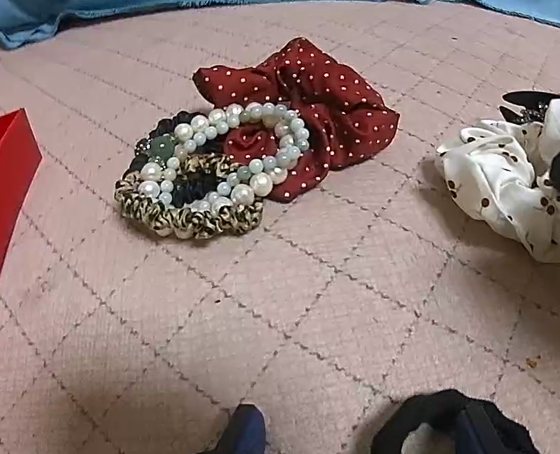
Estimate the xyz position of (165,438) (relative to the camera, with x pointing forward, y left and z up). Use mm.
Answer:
(116, 38, -62)

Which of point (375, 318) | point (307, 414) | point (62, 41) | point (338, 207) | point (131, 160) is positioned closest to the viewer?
point (307, 414)

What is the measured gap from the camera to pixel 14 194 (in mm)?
193

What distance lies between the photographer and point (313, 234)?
0.561ft

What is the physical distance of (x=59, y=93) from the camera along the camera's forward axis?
0.29 meters

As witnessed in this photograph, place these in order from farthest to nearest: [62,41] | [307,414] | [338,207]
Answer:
[62,41], [338,207], [307,414]

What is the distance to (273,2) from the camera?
38.5 cm

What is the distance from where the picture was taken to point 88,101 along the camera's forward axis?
10.60 inches

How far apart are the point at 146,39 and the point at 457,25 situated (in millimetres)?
276

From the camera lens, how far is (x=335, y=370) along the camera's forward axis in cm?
12.9

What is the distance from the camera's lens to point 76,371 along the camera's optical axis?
13.4 cm

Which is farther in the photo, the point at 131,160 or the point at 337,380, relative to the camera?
the point at 131,160

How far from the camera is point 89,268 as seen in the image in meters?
0.17

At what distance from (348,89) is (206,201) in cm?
8.3

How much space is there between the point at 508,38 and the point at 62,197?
378 mm

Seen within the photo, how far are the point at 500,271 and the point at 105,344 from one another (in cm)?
15.4

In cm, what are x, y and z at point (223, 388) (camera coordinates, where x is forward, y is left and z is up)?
(12.8, 1.9, -5.0)

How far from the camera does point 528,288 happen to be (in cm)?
14.6

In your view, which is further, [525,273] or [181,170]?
[181,170]

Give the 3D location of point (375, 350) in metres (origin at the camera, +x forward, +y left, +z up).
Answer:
(0.133, -0.031, -0.040)

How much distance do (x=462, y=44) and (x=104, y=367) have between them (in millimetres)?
338

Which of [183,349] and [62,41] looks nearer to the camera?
[183,349]

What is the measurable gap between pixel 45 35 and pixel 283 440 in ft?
1.65
